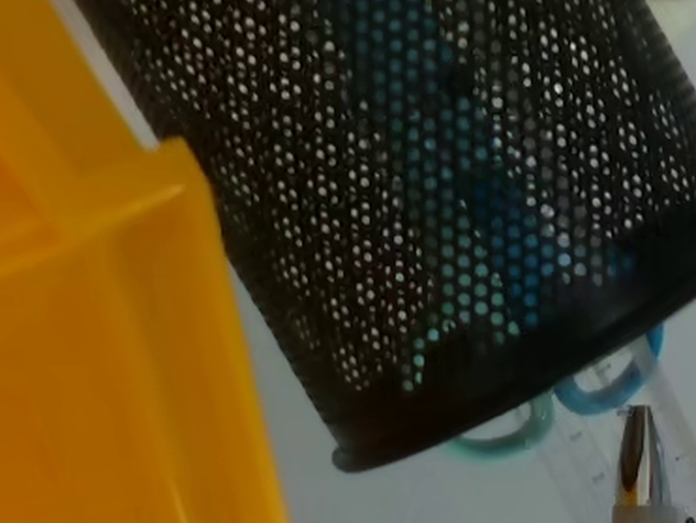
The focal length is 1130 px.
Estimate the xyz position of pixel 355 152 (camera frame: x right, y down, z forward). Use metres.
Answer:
(0.001, -0.015, 0.157)

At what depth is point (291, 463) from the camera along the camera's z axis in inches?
15.95

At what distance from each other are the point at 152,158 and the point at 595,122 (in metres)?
0.07

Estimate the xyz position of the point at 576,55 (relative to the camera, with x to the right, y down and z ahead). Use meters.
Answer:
(0.032, -0.028, 0.159)

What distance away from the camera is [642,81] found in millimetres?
163

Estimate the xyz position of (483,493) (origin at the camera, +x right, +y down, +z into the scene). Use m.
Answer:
(0.054, 0.093, 0.446)

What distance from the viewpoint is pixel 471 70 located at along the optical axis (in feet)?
0.51

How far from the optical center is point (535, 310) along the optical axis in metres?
0.15

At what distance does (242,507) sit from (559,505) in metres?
0.36

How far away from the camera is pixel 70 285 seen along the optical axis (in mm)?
121

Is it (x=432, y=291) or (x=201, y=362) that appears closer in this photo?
(x=201, y=362)

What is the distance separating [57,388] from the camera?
13.4cm

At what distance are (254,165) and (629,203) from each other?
0.05m

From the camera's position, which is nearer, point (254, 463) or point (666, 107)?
point (254, 463)

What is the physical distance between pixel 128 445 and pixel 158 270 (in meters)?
0.02

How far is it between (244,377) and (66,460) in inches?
1.23

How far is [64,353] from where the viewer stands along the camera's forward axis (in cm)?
12.9

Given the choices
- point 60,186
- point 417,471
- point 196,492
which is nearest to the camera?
point 60,186

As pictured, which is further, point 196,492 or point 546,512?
point 546,512

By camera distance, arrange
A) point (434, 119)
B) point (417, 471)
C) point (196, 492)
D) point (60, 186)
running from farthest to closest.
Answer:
point (417, 471)
point (434, 119)
point (196, 492)
point (60, 186)

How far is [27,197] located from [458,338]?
6.7 centimetres

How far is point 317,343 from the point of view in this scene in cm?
16.7

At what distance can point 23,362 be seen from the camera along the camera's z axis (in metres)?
0.14
